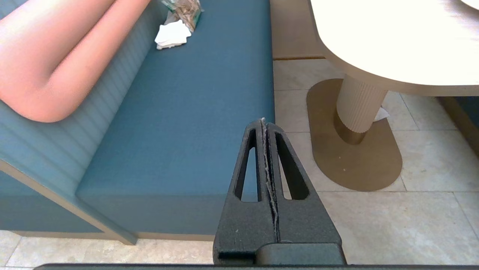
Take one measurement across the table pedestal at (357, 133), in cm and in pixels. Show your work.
Actual size ~ 38.7 cm
Opposite edges: (312, 143), (389, 126)
Size in pixels = sqrt((389 - 312)**2 + (143 - 126)**2) = 79 px
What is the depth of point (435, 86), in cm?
31.1
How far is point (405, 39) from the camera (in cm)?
38.4
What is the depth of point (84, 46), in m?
0.582
